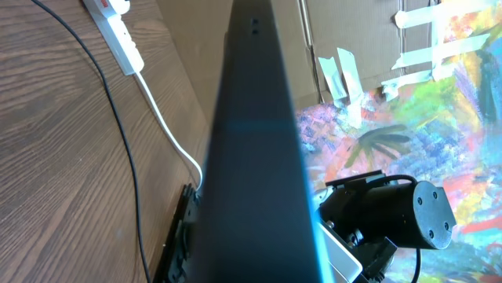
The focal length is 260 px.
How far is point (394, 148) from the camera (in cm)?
111.7
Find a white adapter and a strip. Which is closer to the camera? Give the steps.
White adapter: pixel (121, 44), depth ≈ 47.0 cm
Strip: pixel (466, 45), depth ≈ 90.6 cm
Depths: 47.0 < 90.6
Closer: white adapter
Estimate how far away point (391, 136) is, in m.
1.083
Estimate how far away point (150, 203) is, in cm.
46.9
